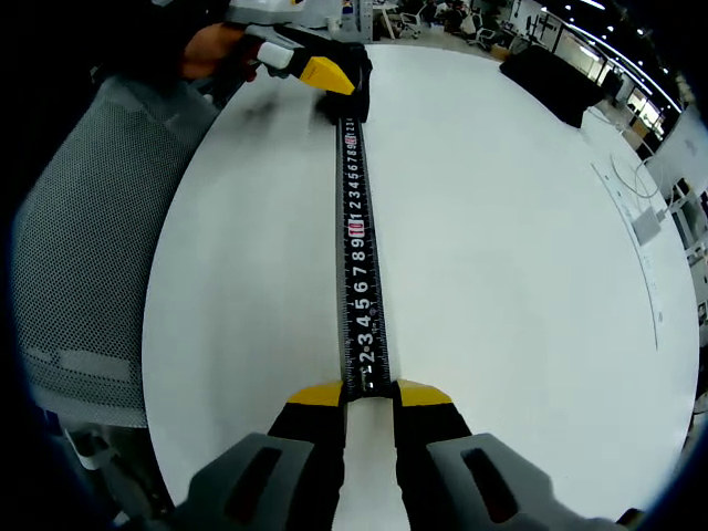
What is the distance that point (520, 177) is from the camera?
183 mm

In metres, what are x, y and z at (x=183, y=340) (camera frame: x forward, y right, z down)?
(0.135, -0.137, 0.052)

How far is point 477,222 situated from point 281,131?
21.9cm

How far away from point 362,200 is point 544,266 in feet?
0.50

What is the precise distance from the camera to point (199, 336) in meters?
0.14

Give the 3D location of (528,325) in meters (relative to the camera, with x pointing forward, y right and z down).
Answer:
(0.133, 0.115, 0.038)

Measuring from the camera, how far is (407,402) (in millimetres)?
83

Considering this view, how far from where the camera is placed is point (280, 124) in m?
0.22

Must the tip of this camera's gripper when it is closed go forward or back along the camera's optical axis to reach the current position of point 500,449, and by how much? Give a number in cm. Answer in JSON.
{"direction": "back", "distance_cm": 8.1}

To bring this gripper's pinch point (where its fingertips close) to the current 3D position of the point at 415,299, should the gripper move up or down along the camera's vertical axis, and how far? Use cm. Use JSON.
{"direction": "up", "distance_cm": 4.5}

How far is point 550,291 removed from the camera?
0.14 meters

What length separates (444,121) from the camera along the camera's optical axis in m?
0.21

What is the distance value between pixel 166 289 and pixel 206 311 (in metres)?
0.06

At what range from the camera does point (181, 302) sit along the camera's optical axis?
14.5 cm

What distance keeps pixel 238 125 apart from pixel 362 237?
9.82 inches

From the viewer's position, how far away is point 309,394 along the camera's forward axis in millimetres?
87

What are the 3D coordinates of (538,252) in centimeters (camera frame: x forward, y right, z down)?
(15.2, 14.2, -1.6)

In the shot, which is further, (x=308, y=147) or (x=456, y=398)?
(x=308, y=147)

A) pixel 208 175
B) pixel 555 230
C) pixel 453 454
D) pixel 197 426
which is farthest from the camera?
pixel 208 175

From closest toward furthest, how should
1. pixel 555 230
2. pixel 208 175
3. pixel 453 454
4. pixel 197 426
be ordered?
1. pixel 453 454
2. pixel 197 426
3. pixel 555 230
4. pixel 208 175

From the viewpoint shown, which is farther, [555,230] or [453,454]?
[555,230]

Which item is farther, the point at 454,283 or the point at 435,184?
the point at 435,184

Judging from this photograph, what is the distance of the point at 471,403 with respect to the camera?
11.7 cm

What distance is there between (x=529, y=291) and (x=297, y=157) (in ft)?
0.74

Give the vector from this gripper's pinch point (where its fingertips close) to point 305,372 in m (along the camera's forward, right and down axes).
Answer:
(0.003, -0.038, -0.002)

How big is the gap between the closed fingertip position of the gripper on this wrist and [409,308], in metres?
0.05

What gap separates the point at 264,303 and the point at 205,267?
6.6 centimetres
